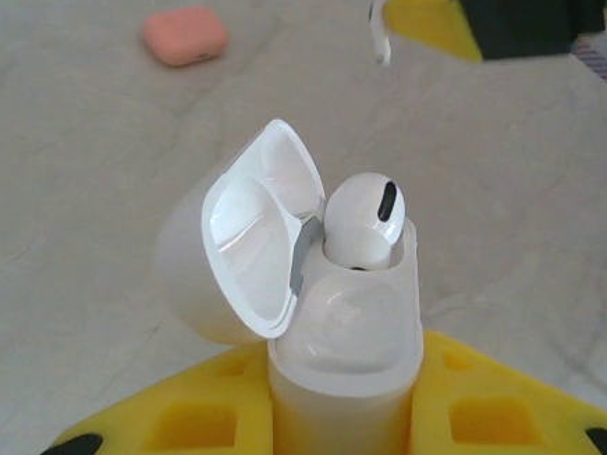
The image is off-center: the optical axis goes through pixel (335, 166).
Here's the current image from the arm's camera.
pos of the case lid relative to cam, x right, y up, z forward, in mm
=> (-13, -10, 80)
